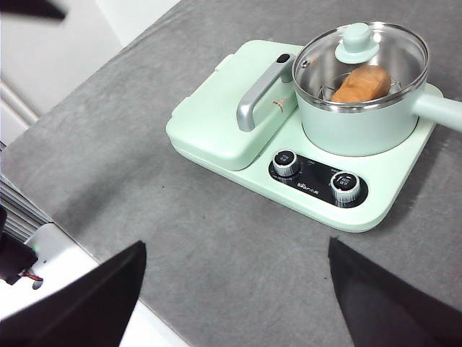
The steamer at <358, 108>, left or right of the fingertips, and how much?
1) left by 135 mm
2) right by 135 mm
2)
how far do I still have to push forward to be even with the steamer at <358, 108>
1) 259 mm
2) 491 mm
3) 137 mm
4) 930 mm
1)
